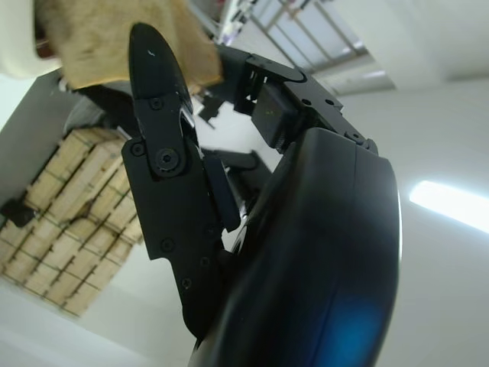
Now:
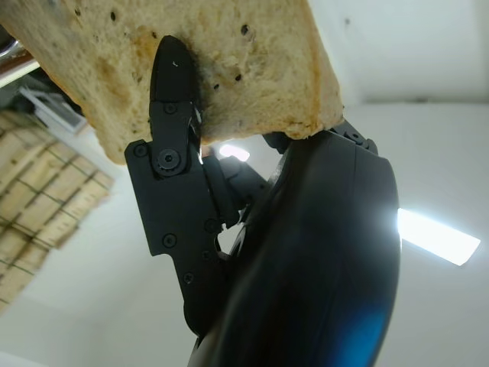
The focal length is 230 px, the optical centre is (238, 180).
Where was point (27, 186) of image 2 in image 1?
[115, 190]
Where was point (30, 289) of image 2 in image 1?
[118, 278]
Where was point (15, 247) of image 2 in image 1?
[106, 242]
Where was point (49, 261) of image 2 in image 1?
[132, 254]
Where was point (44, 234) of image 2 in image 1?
[129, 231]
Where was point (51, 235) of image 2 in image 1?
[134, 232]
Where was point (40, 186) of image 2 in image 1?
[125, 190]
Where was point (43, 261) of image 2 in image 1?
[128, 254]
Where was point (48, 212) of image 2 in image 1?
[131, 212]
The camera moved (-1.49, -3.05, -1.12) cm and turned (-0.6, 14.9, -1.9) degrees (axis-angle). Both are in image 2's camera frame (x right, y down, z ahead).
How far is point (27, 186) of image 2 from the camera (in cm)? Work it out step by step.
Match in image 1: (115, 190)
Lens distortion: small
With the camera's turn undone = (115, 190) rotated by (0.6, -14.9, 1.9) degrees = (23, 183)
Shift in x = 23 − 27 = -4 px, too small to triangulate
Estimated depth ≈ 251.1 cm
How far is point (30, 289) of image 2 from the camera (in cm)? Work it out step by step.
Match in image 1: (118, 278)
Lens distortion: small
With the camera's turn undone = (118, 278) rotated by (0.6, -14.9, 1.9) degrees = (24, 289)
Shift in x = 24 − 30 = -6 px, too small to triangulate
Estimated depth ≈ 279.5 cm
